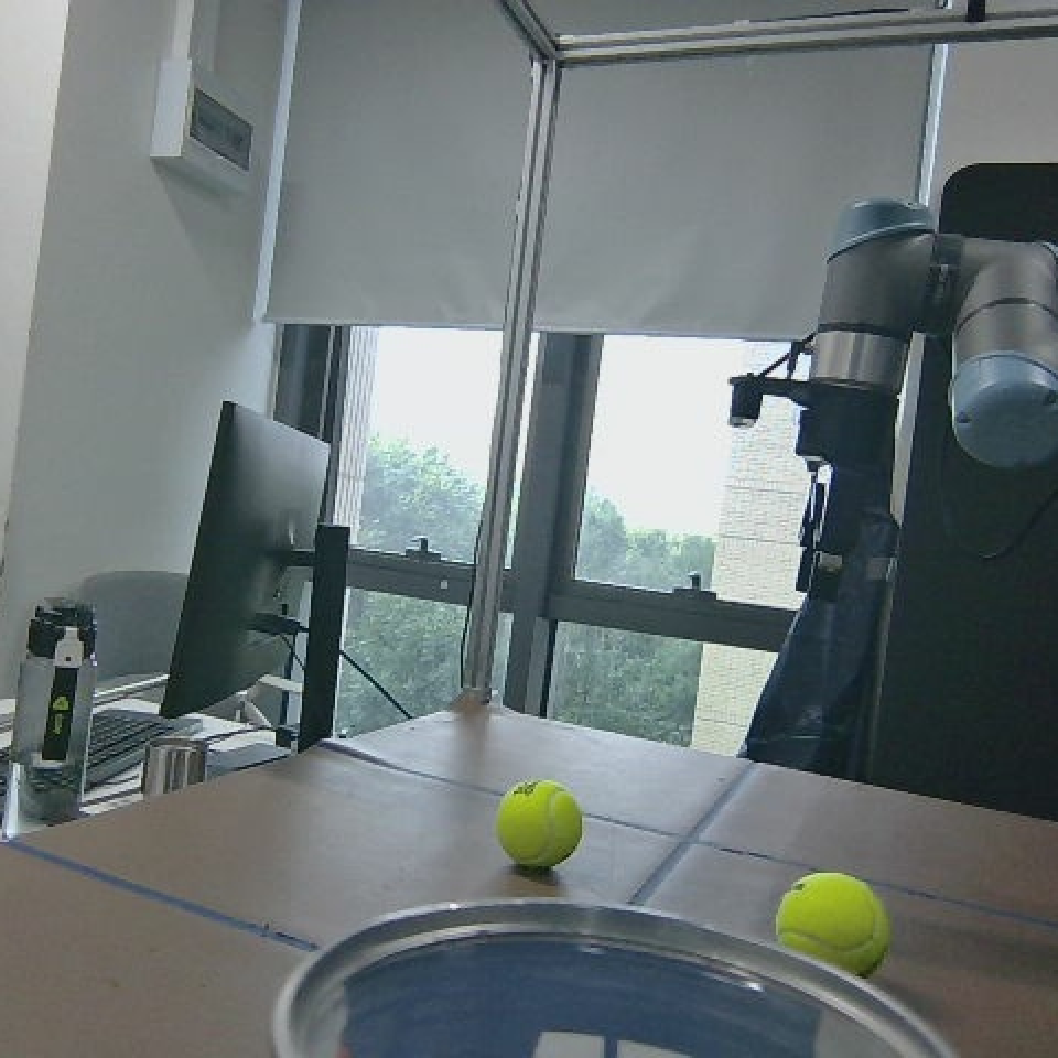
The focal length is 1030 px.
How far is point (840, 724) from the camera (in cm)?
226.8
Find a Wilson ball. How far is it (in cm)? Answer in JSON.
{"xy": [541, 816], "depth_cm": 76.4}
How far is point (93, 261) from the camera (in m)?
2.34
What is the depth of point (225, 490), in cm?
102.0
